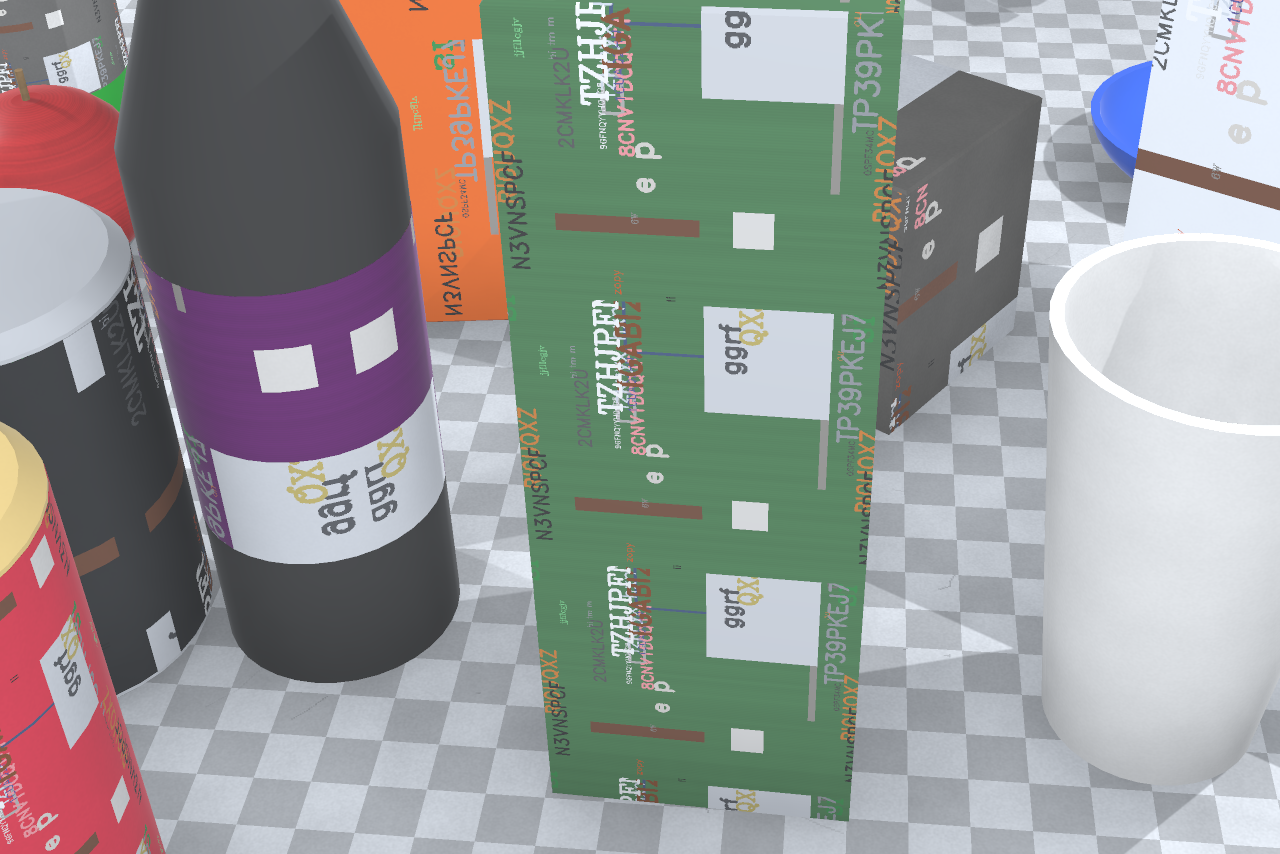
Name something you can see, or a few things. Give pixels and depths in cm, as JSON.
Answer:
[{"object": "cup", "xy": [1163, 505], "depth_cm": 33.9}]

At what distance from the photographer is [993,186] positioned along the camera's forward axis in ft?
1.603

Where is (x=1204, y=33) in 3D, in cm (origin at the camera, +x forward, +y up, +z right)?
(44.5, 10.1, 14.5)

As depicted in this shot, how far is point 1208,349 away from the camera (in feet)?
1.269

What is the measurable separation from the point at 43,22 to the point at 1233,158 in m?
0.417

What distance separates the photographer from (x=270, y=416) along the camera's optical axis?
0.378 metres

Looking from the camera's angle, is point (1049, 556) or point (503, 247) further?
point (1049, 556)

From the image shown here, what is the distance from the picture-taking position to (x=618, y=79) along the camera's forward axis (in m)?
0.284

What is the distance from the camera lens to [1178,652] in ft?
1.197

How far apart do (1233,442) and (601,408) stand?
0.387ft

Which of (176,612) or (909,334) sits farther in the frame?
(909,334)

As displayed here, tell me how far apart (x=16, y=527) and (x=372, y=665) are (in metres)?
0.145

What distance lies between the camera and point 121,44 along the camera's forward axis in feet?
2.186

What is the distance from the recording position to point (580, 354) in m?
0.320

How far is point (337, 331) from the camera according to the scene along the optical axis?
0.370 m

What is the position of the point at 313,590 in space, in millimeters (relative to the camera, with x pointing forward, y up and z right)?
(410, -39, -77)

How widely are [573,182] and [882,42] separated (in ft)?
0.192

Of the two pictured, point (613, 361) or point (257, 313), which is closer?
point (613, 361)
